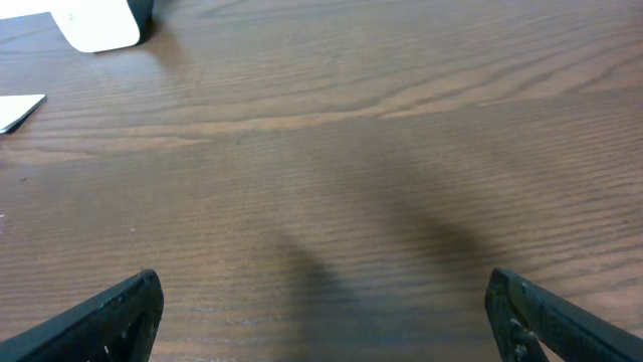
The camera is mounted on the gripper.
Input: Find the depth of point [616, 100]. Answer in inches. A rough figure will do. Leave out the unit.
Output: 10
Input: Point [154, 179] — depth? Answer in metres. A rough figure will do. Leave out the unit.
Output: 0.25
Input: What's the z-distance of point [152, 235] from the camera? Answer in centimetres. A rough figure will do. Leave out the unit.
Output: 22
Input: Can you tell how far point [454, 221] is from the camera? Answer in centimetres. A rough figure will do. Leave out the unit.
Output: 20
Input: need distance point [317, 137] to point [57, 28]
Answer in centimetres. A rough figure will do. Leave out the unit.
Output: 47
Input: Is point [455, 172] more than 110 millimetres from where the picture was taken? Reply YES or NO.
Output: YES
